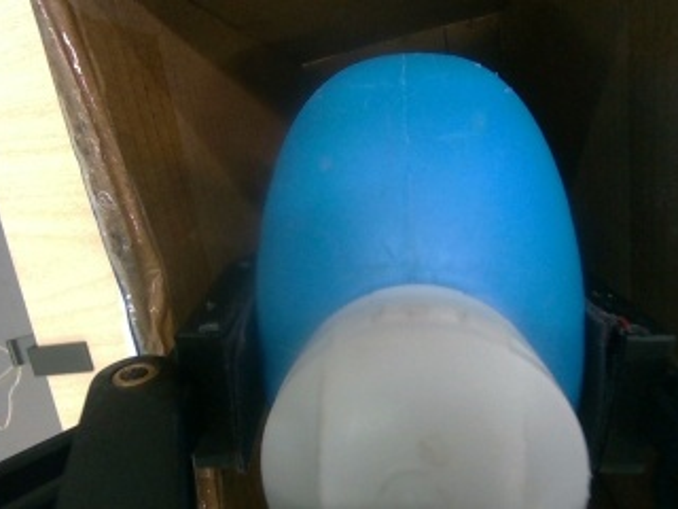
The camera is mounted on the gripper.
[request] Quick check: how far is the blue-and-white bottle at column 420, row 276 from the spot at pixel column 662, row 202 in centimeters?
[reply] 4.7
[request] what depth is the blue-and-white bottle at column 420, row 276 at
Report lengths in centimeters.
[reply] 6.9
[request] Can you estimate how far the spot at pixel column 15, row 361 is from the spot at pixel column 621, row 306 in centimeters?
[reply] 40.3
